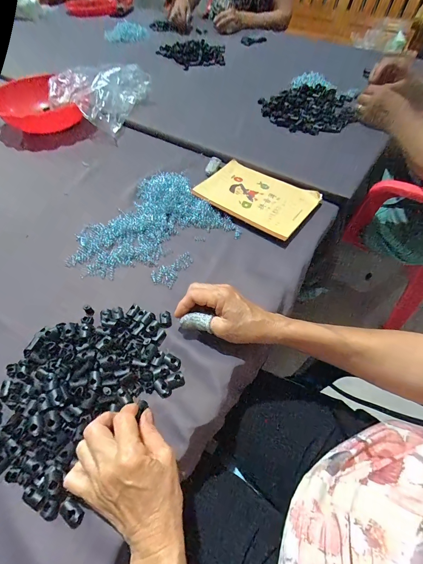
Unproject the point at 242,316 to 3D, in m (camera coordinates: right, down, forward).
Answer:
(0.037, 0.042, 0.332)

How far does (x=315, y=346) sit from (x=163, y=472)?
21.3cm

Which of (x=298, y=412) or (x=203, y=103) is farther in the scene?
(x=203, y=103)

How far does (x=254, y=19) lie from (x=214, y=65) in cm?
69.5

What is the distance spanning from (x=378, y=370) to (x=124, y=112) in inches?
31.58

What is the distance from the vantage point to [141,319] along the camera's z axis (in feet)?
1.25

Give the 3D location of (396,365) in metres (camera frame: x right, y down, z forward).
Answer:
(0.214, 0.097, 0.323)

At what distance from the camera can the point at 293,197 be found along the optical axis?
53.5 centimetres

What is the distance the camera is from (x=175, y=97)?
1.09 metres

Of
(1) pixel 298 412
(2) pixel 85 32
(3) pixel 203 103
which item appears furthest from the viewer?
(2) pixel 85 32

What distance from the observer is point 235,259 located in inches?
17.90

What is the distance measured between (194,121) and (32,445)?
1218 millimetres

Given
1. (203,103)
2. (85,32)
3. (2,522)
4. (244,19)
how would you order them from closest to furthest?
(2,522) < (203,103) < (85,32) < (244,19)

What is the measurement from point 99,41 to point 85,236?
1.28 meters

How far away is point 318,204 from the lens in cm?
51.9

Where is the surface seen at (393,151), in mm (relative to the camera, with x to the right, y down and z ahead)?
(407, -292, 627)

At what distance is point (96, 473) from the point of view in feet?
0.81

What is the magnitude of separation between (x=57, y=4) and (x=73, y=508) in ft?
7.95

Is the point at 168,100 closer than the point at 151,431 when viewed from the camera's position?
No

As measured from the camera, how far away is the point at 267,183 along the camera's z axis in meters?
0.56

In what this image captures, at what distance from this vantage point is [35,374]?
0.34 m

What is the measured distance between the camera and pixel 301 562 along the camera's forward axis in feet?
0.85

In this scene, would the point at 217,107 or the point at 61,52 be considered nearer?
the point at 217,107
